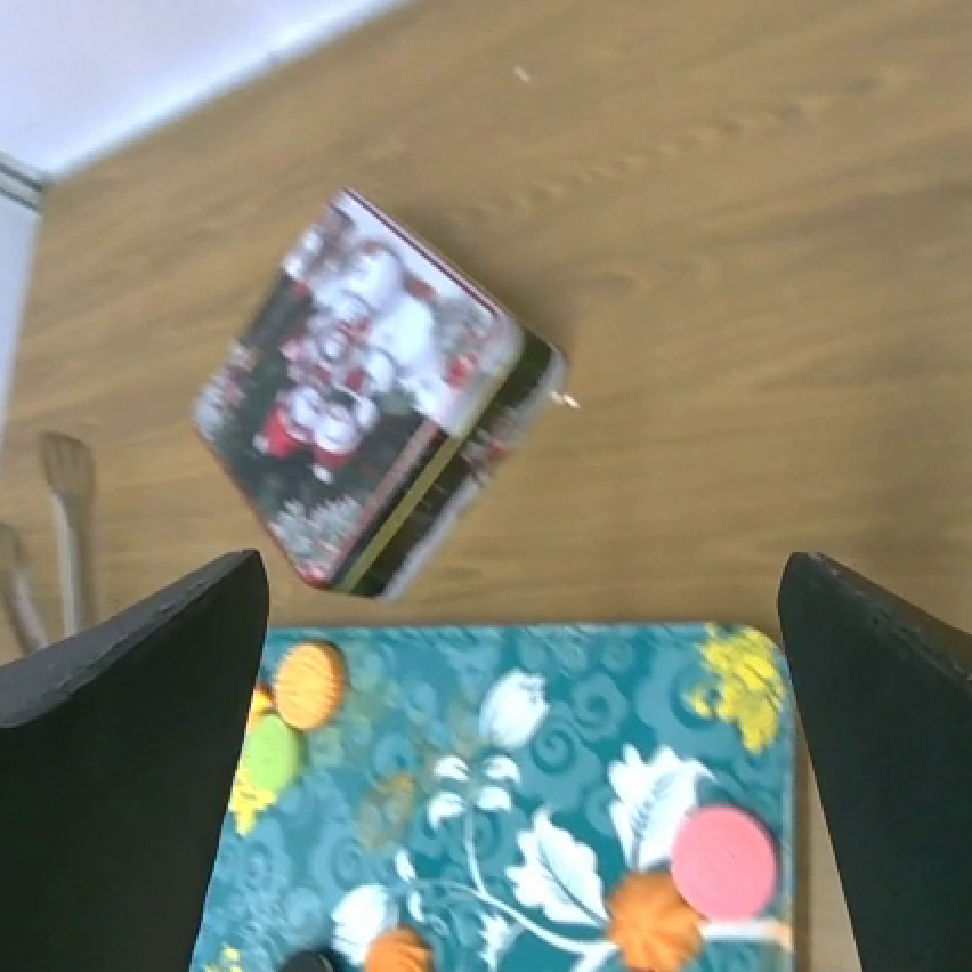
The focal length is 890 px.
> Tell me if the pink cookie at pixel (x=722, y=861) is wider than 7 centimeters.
nope
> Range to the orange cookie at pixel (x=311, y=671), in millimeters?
501 millimeters
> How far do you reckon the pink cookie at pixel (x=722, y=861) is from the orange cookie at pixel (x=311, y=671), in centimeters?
25.6 centimeters
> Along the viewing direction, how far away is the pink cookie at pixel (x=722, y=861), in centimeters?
35.3 centimeters
